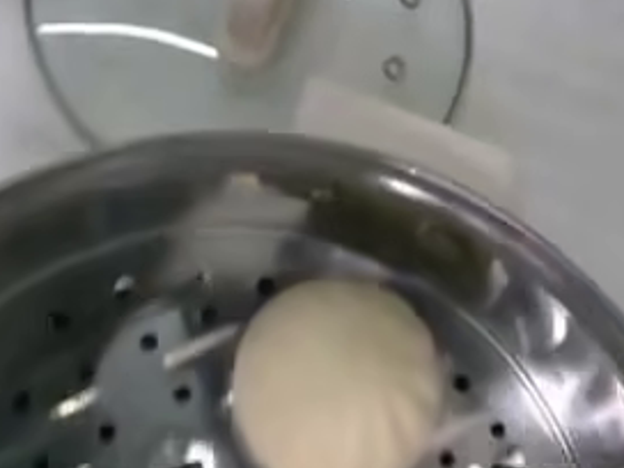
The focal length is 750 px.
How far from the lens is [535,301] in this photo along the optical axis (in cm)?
24.8

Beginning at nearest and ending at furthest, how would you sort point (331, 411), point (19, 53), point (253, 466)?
1. point (331, 411)
2. point (253, 466)
3. point (19, 53)

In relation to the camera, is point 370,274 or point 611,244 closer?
point 370,274

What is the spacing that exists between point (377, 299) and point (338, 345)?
2.7 cm

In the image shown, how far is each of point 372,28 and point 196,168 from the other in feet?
0.974

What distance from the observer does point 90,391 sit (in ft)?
0.883

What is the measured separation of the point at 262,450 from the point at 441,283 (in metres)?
0.093

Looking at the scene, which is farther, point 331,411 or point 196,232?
point 196,232

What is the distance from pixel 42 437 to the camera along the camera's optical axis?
26.1 cm

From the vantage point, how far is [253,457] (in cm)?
26.6

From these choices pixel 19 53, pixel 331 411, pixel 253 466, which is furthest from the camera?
pixel 19 53

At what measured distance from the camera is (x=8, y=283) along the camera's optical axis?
0.261 meters

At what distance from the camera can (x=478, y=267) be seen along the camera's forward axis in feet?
0.856

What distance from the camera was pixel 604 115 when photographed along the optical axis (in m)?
0.515

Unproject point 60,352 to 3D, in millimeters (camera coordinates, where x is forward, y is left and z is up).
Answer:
(272, 92, -43)

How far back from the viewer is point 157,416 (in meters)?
0.270

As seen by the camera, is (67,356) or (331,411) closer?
(331,411)

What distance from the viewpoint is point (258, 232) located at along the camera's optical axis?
294 millimetres

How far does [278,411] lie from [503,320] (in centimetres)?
9.1

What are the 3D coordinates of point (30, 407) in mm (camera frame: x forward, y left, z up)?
(264, 100, -62)

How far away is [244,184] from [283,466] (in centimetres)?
9.4

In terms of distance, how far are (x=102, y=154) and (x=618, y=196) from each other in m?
0.383

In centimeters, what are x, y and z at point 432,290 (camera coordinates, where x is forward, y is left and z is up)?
(28.9, -4.6, -2.2)
